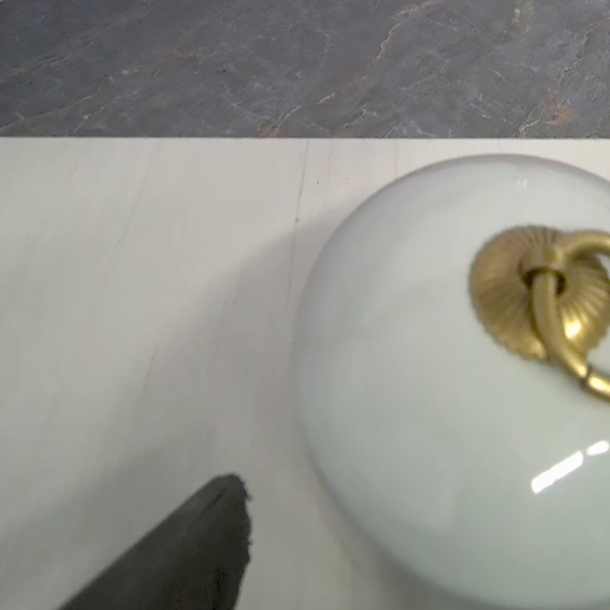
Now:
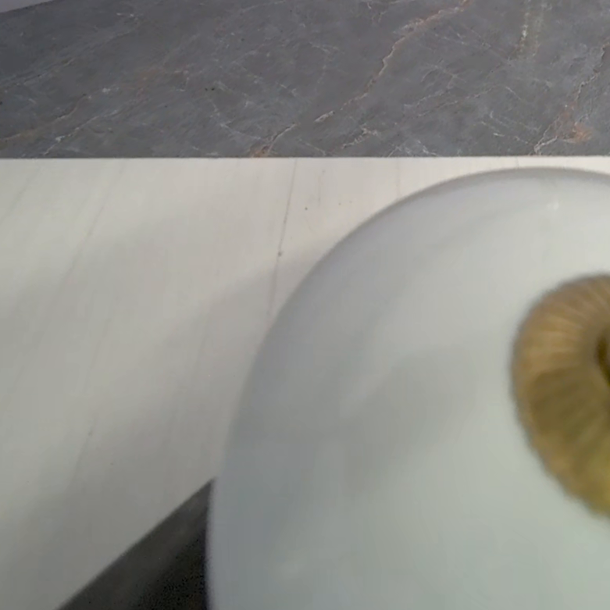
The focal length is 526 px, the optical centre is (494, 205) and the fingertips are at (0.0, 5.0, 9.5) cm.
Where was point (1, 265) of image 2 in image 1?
[67, 228]
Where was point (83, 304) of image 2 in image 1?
[137, 259]
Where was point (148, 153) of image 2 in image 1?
[171, 131]
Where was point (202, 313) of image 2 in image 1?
[236, 268]
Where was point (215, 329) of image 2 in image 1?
[247, 281]
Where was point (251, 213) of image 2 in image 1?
[271, 186]
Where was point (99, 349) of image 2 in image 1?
[154, 295]
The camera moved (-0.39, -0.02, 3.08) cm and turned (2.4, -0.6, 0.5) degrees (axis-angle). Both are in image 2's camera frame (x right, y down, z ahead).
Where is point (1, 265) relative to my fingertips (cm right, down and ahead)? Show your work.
Same point in image 1: (67, 228)
Lens distortion: small
With the camera's turn undone = (67, 228) rotated by (-2.4, 0.6, -0.5) degrees = (75, 254)
Shift in x = 75 - 1 = 74 px
Pixels from centre = 75 - 494 = -419 px
Depth = (focal length * move right - pixels from centre * move ahead) / shift = (526 * (-0.39) - (-419) * 3.08) / 74 = (-205.14 - (-1290.52)) / 74 = 1085.38 / 74 = 14.7 cm
Right of the camera = (x - centre x) * depth / focal length = (1 - 494) * 14.7 / 526 = -13.8 cm
Down from the camera = (y - centre y) * depth / focal length = (265 - 205) * 14.7 / 526 = 1.7 cm
From the fingertips = (right, down, depth) - fingertips = (-13.8, 1.7, 14.7) - (0.0, 5.0, 9.5) = (-13.8, -3.3, 5.2) cm
Would the fingertips close on that exact spot? no
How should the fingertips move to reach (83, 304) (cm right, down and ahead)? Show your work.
Same point in image 1: (137, 259)
Lens distortion: small
With the camera's turn undone = (137, 259) rotated by (-2.4, 0.6, -0.5) degrees = (144, 284)
Shift in x = 144 - 83 = 61 px
Pixels from centre = 144 - 494 = -350 px
Depth = (focal length * move right - pixels from centre * move ahead) / shift = (526 * (-0.39) - (-350) * 3.08) / 61 = (-205.14 - (-1078)) / 61 = 872.86 / 61 = 14.3 cm
Right of the camera ≈ -11.2 cm
Down from the camera ≈ 2.5 cm
From the fingertips = (right, down, depth) - fingertips = (-11.2, 2.5, 14.3) - (0.0, 5.0, 9.5) = (-11.2, -2.5, 4.8) cm
Would the fingertips close on that exact spot? no
